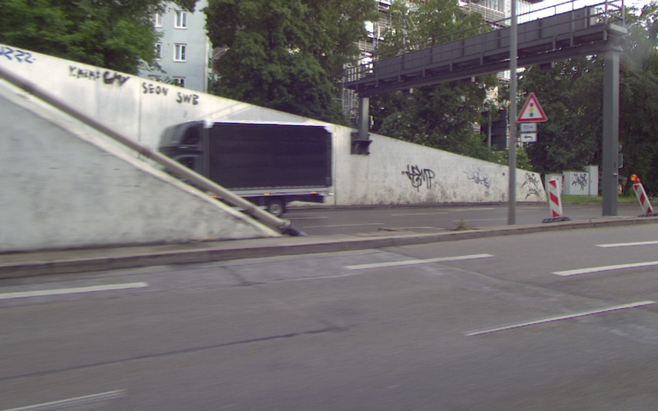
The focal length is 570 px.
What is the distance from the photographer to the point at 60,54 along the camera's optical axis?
2056 cm

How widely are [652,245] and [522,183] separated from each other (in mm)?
23784

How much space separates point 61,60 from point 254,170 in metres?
8.21

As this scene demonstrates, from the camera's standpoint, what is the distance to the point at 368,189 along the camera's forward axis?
28.0m

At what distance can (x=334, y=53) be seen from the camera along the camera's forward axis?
1310 inches

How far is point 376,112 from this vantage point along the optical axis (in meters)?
35.9

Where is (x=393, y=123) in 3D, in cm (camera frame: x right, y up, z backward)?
(388, 476, -3384)

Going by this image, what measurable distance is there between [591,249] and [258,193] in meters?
12.6

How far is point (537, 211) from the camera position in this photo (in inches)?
637

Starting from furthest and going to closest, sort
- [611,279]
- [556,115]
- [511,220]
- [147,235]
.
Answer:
1. [556,115]
2. [511,220]
3. [147,235]
4. [611,279]

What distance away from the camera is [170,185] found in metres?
9.82

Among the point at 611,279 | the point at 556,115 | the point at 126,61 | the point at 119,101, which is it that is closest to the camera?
the point at 611,279

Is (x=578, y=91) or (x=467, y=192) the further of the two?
(x=578, y=91)

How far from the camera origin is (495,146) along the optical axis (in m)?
33.7

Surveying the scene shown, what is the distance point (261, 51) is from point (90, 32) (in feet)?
24.9

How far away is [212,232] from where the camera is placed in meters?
10.2

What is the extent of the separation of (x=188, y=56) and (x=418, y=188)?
86.2 feet

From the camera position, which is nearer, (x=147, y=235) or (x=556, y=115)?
(x=147, y=235)

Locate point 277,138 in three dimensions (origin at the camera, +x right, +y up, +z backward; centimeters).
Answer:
(-184, 230, -2021)

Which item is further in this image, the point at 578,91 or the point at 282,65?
the point at 578,91

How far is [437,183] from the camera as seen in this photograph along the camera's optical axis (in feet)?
99.9

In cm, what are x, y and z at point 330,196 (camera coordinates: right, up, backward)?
(8, 36, -2209)

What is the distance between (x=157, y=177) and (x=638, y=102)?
41811 millimetres
